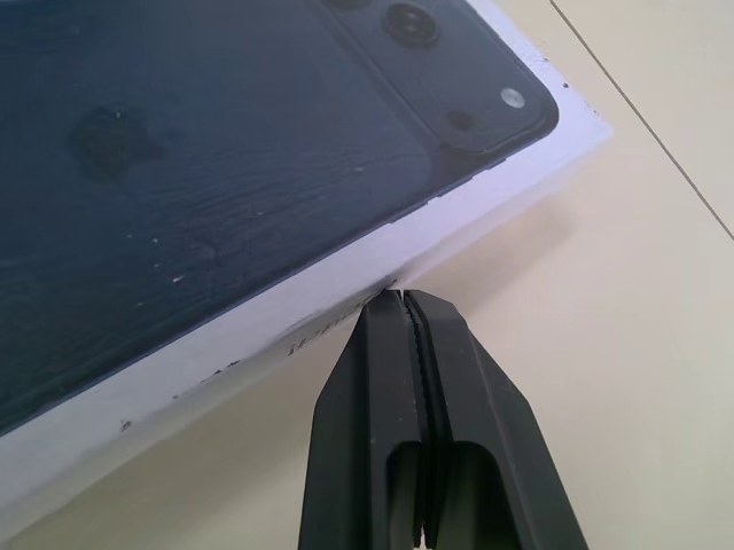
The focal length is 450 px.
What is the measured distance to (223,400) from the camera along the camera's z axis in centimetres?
8.4

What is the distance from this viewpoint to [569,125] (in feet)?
0.38

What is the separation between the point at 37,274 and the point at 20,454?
2.7 centimetres

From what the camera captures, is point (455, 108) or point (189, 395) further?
point (455, 108)

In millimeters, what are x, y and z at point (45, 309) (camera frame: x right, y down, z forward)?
(-49, 6, 70)

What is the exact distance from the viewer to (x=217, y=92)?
9.2 cm

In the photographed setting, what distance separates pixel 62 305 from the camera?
0.07 m

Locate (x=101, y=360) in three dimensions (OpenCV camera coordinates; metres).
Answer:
(-0.040, 0.013, 0.069)

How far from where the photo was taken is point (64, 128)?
0.267ft

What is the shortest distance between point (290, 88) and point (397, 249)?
0.04 meters

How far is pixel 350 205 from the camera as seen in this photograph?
0.291 feet

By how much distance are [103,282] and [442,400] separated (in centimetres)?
5.7

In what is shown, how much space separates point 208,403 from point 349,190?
0.158 feet

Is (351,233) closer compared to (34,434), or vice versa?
(34,434)

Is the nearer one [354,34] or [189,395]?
[189,395]

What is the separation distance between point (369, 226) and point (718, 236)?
0.20 metres

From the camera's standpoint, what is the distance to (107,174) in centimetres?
8.0

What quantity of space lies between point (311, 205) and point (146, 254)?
0.03 meters

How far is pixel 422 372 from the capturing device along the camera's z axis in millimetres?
72

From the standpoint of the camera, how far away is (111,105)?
8.5 cm

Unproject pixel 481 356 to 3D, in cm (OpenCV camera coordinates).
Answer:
(2.0, 1.4, 7.5)
